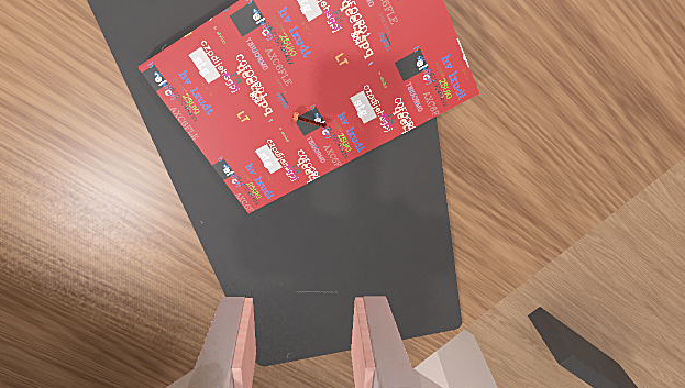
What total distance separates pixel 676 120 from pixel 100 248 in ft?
1.516

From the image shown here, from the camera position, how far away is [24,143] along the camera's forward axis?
28.9 centimetres

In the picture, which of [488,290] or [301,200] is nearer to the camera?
[301,200]

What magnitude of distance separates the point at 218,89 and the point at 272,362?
0.279m

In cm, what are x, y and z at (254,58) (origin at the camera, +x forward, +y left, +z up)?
(26.0, 5.7, 8.7)

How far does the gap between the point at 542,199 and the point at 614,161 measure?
2.29 inches

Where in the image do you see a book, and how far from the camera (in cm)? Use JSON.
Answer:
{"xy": [317, 61], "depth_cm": 26.4}

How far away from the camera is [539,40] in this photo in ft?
0.938

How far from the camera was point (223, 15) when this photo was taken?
0.246m

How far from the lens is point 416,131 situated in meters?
0.308

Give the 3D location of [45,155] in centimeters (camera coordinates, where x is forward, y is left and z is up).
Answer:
(29.5, 22.2, 2.9)

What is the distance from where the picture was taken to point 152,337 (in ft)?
1.282

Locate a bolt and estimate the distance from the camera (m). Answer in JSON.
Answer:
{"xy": [297, 117], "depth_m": 0.274}

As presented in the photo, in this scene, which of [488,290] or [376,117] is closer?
[376,117]

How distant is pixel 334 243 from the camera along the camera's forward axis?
35.0 cm

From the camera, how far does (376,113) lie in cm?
28.5

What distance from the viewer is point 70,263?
0.343 metres

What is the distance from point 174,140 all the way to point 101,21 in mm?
88
